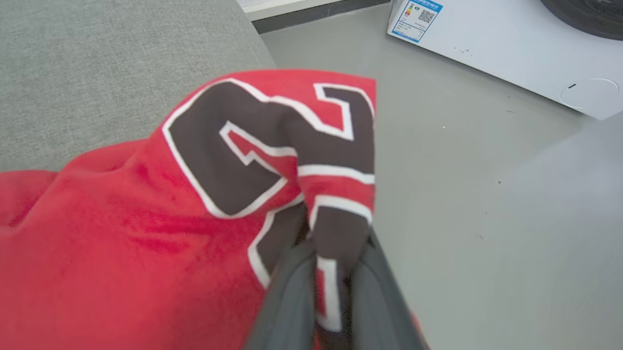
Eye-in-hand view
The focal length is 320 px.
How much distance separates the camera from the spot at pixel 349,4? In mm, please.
677 mm
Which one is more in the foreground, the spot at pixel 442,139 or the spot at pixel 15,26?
the spot at pixel 15,26
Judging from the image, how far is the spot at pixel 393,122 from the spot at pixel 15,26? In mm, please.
511 mm
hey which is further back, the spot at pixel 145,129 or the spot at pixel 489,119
the spot at pixel 489,119
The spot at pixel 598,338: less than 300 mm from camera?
nope
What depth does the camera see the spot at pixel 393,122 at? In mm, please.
579 mm
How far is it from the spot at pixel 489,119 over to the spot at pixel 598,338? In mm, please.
428 mm
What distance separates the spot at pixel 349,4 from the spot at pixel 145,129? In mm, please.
619 mm
